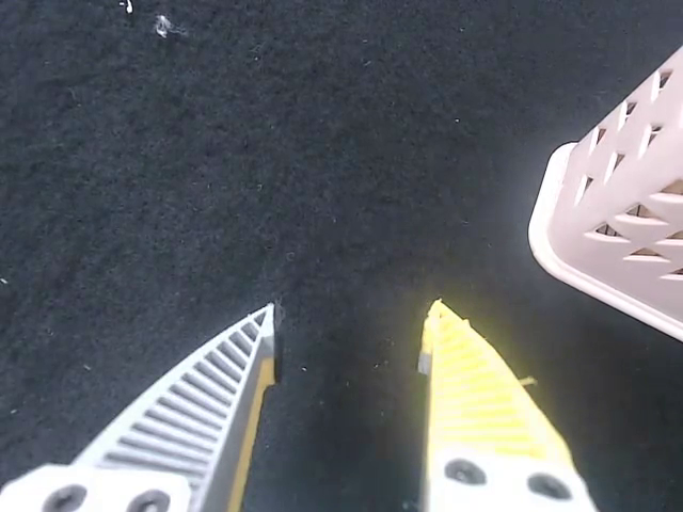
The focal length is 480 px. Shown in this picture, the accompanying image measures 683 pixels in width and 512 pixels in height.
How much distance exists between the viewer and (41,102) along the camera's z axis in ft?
0.602

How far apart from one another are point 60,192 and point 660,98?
0.202 meters

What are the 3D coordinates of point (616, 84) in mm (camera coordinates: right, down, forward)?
(146, -84, 248)

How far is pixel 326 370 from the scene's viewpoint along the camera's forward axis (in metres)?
0.169

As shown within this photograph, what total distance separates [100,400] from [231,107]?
120mm

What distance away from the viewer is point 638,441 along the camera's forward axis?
18.3 centimetres

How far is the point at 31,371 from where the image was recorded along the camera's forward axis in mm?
151

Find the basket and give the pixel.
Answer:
(619, 236)

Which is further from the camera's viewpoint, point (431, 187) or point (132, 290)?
point (431, 187)

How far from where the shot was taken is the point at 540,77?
241 mm

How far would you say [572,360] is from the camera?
18.7cm

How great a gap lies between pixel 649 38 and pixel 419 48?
0.457ft

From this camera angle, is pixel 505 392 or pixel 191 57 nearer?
pixel 505 392

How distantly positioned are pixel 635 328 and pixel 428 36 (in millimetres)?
160

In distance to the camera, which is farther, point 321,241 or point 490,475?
point 321,241

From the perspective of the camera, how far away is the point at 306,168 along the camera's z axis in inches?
7.72

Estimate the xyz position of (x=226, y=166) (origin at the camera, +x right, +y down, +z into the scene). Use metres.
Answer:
(-0.040, -0.032, 0.189)

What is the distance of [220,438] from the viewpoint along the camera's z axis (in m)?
0.083
